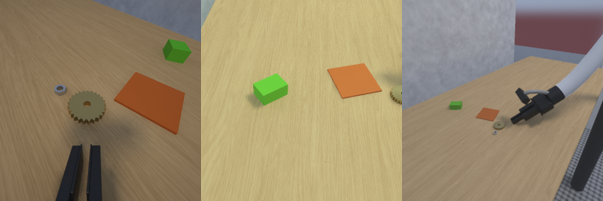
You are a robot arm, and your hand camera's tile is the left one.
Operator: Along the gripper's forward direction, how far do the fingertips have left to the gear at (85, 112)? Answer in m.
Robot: roughly 0.035 m
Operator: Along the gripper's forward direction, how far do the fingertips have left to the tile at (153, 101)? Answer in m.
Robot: roughly 0.064 m
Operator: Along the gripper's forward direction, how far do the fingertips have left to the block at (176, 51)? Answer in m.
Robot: roughly 0.158 m
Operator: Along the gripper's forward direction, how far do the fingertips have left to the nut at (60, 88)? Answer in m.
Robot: roughly 0.067 m
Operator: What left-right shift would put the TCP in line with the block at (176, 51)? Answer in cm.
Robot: right by 15.6 cm
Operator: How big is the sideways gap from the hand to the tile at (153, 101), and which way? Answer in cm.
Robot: right by 8.0 cm
